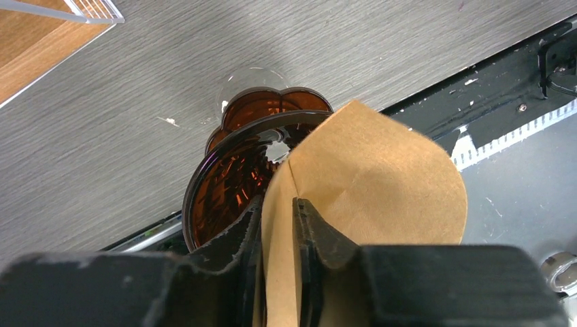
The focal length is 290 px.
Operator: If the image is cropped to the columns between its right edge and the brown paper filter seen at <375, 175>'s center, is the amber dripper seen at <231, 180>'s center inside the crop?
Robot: no
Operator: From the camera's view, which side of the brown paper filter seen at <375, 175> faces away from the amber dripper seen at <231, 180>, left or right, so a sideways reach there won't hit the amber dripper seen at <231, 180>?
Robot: right
